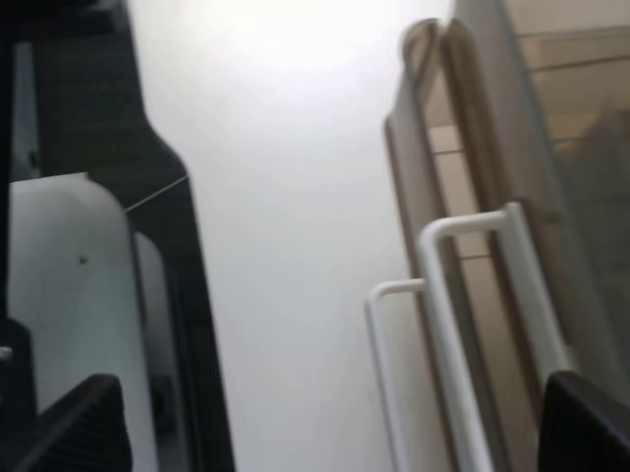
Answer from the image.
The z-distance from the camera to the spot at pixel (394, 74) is 46.8cm.
